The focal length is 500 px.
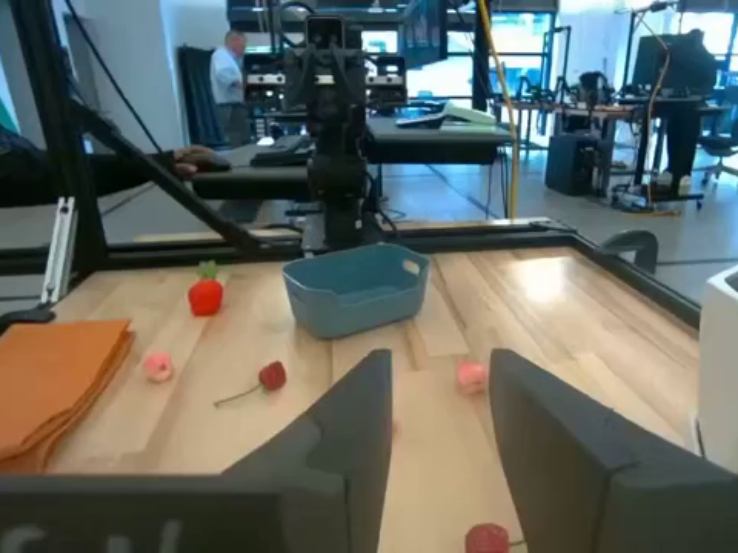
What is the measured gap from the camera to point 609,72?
457.4cm

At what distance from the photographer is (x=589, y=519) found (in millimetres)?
62

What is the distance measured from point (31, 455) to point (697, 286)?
305.2cm

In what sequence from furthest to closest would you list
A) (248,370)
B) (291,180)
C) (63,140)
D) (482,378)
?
1. (291,180)
2. (63,140)
3. (248,370)
4. (482,378)

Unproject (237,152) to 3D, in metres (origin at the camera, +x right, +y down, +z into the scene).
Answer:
(-0.344, -0.327, 1.345)

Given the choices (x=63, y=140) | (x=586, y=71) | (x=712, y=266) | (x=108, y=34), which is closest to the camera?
(x=63, y=140)

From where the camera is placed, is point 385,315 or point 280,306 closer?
point 385,315

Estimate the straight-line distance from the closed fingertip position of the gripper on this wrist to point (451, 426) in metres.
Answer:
0.293

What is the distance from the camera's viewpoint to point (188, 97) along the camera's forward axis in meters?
5.285

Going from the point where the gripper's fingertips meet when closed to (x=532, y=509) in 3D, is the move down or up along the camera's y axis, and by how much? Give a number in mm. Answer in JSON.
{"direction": "down", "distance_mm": 19}

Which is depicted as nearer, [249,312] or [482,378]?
[482,378]

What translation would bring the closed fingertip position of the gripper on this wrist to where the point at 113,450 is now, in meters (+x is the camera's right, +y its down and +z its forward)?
(-0.203, 0.108, 0.265)

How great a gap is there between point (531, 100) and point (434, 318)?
445.3 centimetres

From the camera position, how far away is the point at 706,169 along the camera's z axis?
4.515 m

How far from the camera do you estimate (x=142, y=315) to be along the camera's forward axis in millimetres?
594

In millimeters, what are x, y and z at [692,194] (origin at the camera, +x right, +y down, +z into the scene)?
(2827, -720, 4168)

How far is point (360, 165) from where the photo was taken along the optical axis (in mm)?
714

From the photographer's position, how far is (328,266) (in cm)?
59.0

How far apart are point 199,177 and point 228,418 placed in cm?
84.4

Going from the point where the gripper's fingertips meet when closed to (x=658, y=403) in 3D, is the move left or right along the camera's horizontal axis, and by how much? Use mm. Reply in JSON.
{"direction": "right", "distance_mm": 222}

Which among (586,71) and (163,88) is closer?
(586,71)

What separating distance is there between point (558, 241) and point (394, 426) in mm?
525

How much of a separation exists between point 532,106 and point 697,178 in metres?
1.833

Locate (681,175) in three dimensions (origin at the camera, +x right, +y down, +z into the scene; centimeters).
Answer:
(263.7, -85.0, 402.8)

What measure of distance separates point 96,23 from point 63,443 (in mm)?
5698

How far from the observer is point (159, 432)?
39.1 centimetres

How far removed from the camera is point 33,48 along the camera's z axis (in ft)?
2.091
